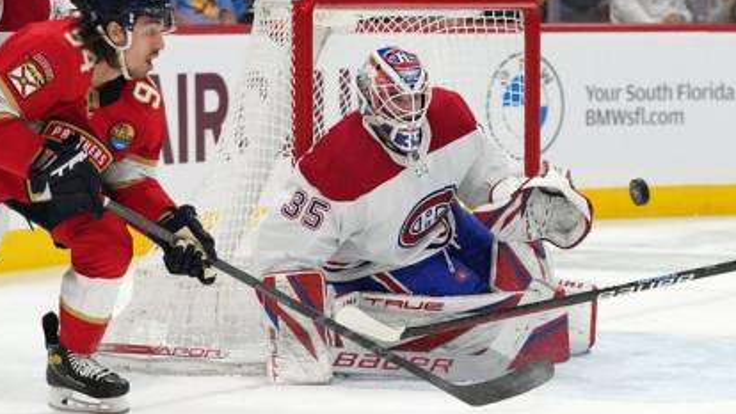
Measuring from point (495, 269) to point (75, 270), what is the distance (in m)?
1.53

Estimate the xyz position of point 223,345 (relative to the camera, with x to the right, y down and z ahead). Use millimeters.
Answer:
(-370, 355, 9364)

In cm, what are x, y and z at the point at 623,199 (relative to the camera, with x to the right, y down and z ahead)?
(109, -3, 1560)

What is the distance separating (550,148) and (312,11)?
19.3ft

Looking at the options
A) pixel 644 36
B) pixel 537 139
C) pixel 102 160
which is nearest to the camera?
pixel 102 160

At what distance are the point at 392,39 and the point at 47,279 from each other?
5.00ft

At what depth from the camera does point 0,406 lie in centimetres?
837

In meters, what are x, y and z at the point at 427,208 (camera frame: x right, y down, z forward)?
(0.14, 0.00, 8.77)

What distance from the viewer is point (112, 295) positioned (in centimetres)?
804

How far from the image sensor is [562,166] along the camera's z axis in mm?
15298

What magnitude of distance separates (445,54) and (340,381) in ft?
7.87

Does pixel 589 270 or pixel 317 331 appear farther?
pixel 589 270

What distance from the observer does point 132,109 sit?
7887mm

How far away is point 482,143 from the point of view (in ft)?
29.3

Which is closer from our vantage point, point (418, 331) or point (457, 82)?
point (418, 331)

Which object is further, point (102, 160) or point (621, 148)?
point (621, 148)

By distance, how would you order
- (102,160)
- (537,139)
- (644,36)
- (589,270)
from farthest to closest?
(644,36) → (589,270) → (537,139) → (102,160)

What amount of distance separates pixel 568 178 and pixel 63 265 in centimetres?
432

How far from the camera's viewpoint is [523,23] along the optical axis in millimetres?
10318

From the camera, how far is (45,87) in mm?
7382

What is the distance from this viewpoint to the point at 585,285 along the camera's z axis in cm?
938

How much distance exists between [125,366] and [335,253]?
76cm

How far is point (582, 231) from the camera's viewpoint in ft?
28.7
